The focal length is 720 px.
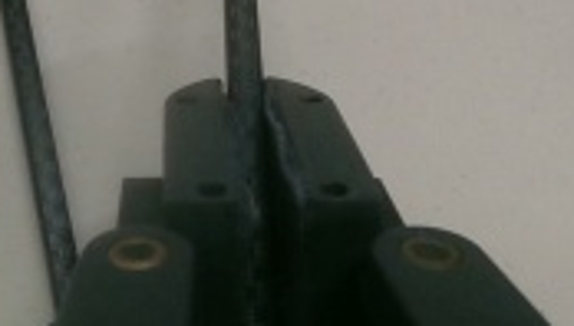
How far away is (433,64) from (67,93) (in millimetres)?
81

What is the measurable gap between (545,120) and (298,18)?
0.062 meters

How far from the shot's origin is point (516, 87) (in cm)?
17.1

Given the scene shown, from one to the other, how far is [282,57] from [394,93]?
26 mm

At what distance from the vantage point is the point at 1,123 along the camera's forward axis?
0.399ft

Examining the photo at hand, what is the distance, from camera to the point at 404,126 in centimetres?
15.6

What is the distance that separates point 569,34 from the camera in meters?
0.183

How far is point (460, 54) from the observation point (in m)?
0.168

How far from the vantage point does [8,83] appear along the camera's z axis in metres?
0.124

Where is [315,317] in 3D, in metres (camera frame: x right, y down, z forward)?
(0.002, 0.016, 0.076)

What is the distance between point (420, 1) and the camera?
0.551 ft

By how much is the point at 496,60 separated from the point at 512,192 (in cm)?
3.1

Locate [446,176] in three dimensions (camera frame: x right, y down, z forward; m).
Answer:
(0.032, 0.002, 0.156)

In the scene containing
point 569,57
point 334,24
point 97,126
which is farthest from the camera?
point 569,57

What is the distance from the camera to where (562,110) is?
17.5cm

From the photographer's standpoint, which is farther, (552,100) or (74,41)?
(552,100)

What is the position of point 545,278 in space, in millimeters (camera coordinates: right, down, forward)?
(52, 23, 158)

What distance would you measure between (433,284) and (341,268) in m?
0.010

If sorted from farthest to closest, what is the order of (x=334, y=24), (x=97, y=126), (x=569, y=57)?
1. (x=569, y=57)
2. (x=334, y=24)
3. (x=97, y=126)

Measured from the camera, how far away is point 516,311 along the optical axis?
64 millimetres

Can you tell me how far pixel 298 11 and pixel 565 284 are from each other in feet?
0.258

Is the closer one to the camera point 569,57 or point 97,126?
point 97,126

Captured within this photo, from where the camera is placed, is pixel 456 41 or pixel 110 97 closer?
pixel 110 97
